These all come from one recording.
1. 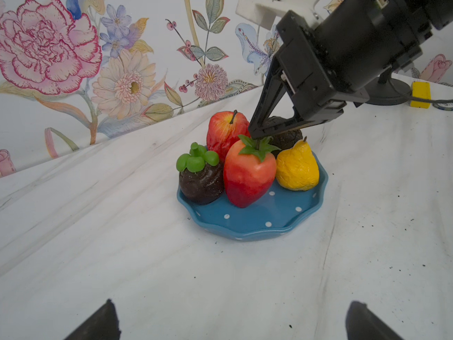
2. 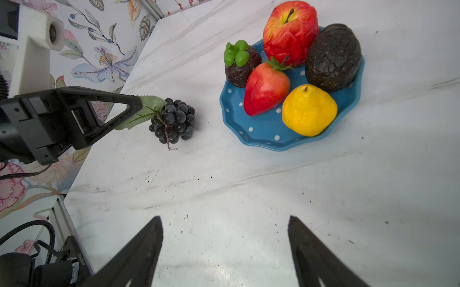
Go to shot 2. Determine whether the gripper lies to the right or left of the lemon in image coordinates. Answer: left
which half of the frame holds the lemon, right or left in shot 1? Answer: right
